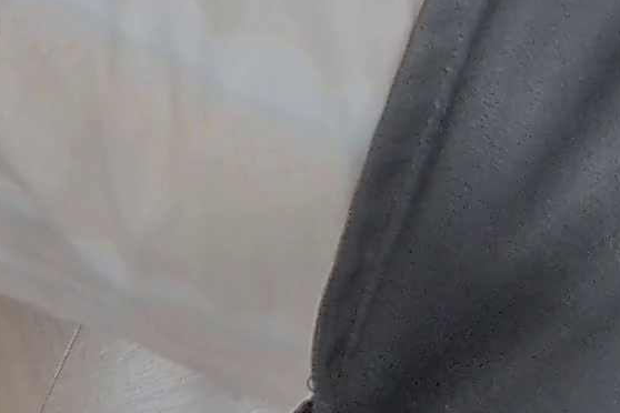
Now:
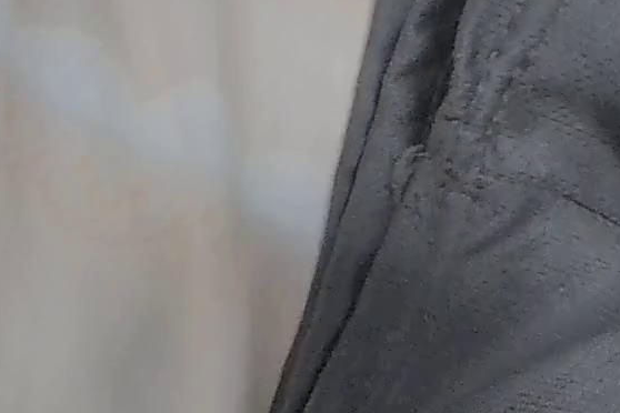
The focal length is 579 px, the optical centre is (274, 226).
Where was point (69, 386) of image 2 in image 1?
out of view
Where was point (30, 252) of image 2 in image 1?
out of view
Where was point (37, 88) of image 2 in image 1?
out of view
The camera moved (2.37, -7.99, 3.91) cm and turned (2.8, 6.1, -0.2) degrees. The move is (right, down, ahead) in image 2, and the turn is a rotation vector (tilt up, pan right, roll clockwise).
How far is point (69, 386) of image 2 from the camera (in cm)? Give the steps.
Match in image 1: out of view, so can't triangulate
Depth ≈ 9.5 cm
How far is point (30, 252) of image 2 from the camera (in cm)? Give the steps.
Match in image 1: out of view, so can't triangulate
Depth ≈ 9.8 cm
